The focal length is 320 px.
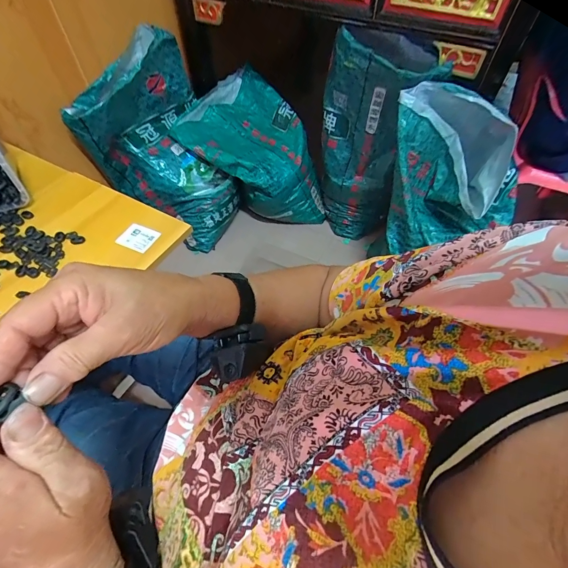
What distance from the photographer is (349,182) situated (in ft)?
3.61

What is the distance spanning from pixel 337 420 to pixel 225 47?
1273 millimetres

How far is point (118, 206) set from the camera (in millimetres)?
580

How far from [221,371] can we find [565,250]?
0.24 m

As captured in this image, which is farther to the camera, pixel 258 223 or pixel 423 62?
pixel 258 223

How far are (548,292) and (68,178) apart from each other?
0.76m

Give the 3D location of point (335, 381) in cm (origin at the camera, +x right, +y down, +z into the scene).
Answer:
(3.6, 6.8, 22.2)

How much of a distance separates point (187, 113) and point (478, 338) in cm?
119.8

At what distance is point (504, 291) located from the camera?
191 millimetres

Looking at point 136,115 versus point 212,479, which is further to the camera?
point 136,115

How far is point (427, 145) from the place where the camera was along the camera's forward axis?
31.31 inches

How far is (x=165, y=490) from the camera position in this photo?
289mm

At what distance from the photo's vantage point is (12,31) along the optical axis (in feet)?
2.31

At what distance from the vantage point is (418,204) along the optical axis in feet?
2.88

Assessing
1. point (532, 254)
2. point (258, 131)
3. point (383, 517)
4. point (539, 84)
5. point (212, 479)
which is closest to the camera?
point (383, 517)

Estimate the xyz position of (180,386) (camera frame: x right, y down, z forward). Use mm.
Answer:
(-157, 155, 486)

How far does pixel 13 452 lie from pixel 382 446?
0.643ft

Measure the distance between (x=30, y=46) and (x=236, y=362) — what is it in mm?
953

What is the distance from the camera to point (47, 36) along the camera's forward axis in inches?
29.82

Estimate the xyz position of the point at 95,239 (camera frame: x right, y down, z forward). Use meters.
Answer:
(-0.317, -0.074, 0.537)

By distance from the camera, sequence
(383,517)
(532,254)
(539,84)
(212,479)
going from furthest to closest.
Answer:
(539,84) > (212,479) > (532,254) > (383,517)

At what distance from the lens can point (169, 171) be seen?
1055mm

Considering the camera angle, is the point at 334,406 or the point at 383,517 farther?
the point at 334,406
